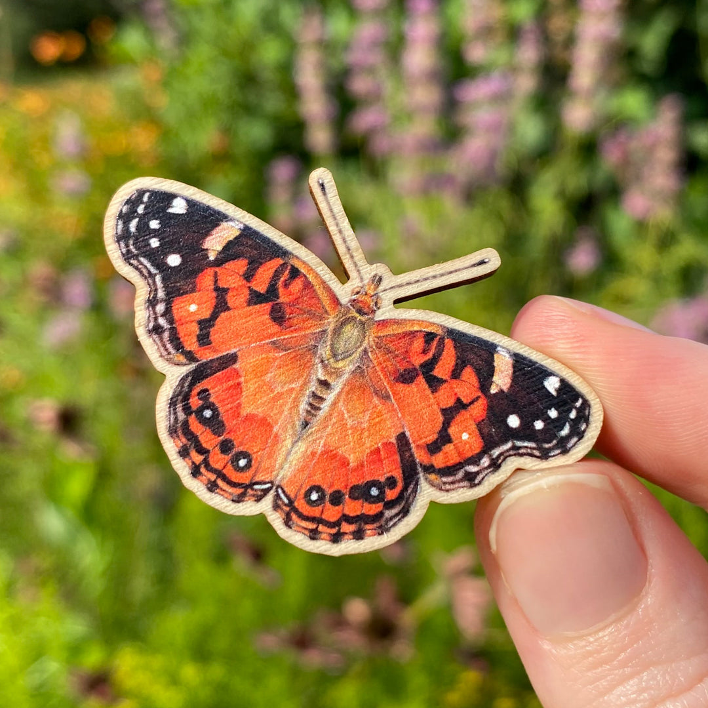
depth at the wooden butterfly pin: 0.087 meters
the wooden butterfly pin maximum length: 0.047 meters
